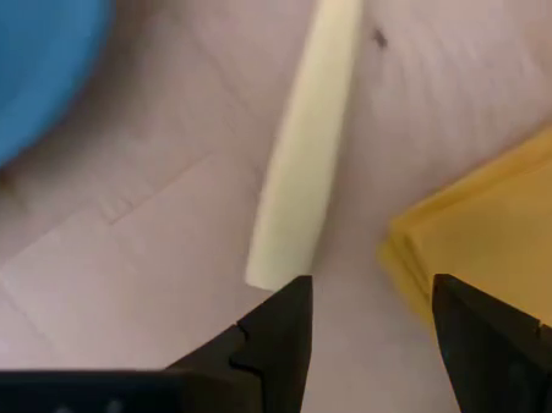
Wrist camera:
The gripper should point straight at the pale-yellow-handled utensil at (301, 146). How far must it move in each in-plane direction? Answer in a sentence.
=> The sideways and vertical offset from the gripper's axis to the pale-yellow-handled utensil at (301, 146) is 2.0cm left and 3.6cm up.
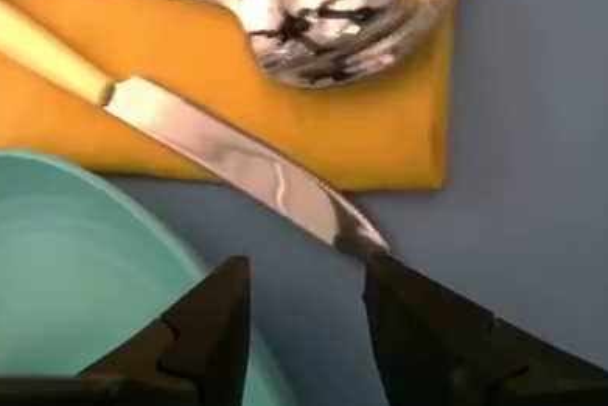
The gripper should point straight at the yellow-handled knife at (223, 153). How far must it move in each in-plane direction? Answer in a sentence.
=> The sideways and vertical offset from the gripper's axis to the yellow-handled knife at (223, 153) is 2.0cm left and 1.4cm up.
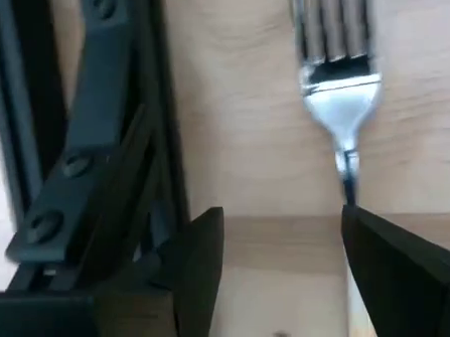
The gripper should point straight at the fork at (337, 75). How far must it move in each in-plane direction? Answer in a sentence.
=> The sideways and vertical offset from the gripper's axis to the fork at (337, 75) is 1.8cm right and 4.5cm up.
